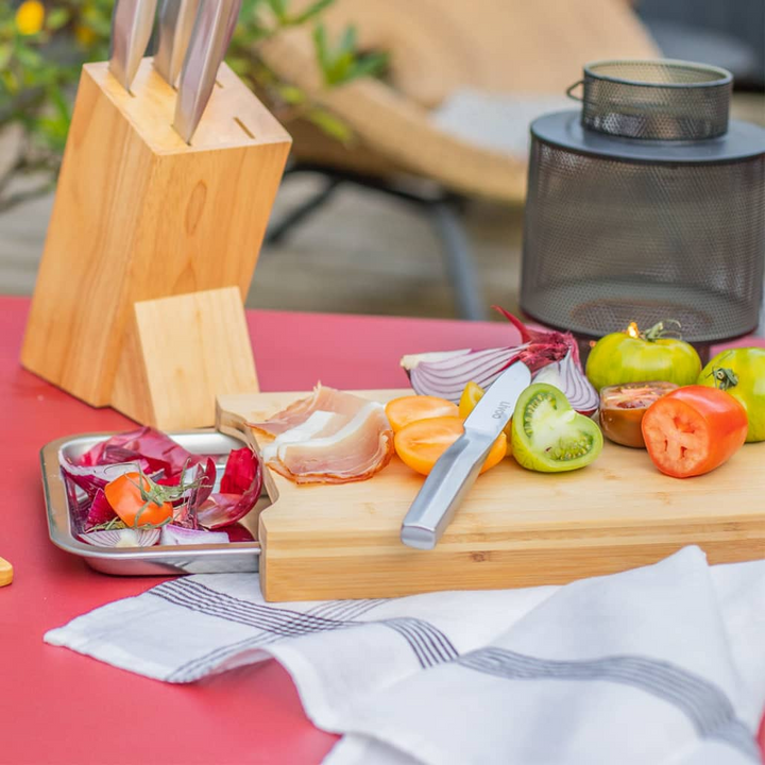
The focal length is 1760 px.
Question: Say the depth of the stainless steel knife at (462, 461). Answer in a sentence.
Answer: Relative to the camera, the stainless steel knife at (462, 461) sits at a depth of 0.999 meters.

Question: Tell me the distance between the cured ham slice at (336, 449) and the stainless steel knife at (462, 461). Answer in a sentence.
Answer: The distance from the cured ham slice at (336, 449) to the stainless steel knife at (462, 461) is 0.089 meters.

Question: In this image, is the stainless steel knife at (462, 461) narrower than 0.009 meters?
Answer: no

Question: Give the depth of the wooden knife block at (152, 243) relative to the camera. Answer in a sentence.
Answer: The camera sees the wooden knife block at (152, 243) at a depth of 1.201 meters.

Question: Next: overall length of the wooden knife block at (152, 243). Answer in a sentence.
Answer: Physically, the wooden knife block at (152, 243) is about 0.248 meters in length.

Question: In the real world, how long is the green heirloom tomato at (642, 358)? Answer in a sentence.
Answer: The estimated length of the green heirloom tomato at (642, 358) is 0.072 meters.

